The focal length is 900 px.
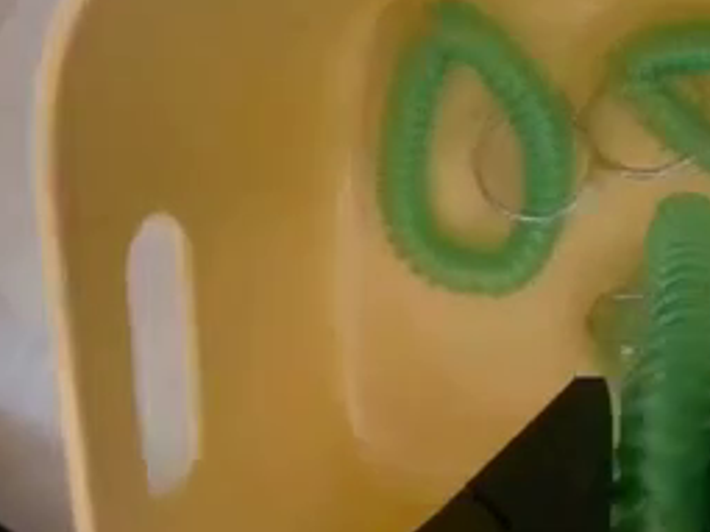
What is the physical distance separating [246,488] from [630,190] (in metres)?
0.095

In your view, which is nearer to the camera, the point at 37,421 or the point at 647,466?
the point at 647,466

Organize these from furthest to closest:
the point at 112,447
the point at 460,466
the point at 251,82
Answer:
1. the point at 460,466
2. the point at 251,82
3. the point at 112,447

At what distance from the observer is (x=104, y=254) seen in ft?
0.435

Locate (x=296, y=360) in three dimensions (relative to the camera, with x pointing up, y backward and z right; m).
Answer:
(-0.020, -0.197, -0.011)

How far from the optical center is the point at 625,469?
8.8cm

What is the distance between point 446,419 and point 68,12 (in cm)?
12.4

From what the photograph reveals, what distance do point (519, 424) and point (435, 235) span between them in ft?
0.158

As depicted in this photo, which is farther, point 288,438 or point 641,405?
point 288,438

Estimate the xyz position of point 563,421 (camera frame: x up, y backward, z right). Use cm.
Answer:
(-1.5, -8.7, 2.1)

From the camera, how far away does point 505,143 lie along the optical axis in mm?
180

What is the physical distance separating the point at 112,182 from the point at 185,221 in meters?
0.021

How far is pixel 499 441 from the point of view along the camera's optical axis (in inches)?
8.00

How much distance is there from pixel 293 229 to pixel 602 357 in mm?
70

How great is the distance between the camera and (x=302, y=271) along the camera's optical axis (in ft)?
0.637

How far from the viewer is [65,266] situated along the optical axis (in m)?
0.126

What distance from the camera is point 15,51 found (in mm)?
209

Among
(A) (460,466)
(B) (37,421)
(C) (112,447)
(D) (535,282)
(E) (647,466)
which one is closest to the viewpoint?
(E) (647,466)

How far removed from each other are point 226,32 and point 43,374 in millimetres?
125

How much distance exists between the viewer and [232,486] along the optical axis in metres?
0.177

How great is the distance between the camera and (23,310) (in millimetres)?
233

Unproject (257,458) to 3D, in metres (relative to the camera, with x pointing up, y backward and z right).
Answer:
(-0.038, -0.186, -0.018)

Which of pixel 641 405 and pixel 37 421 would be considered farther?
pixel 37 421
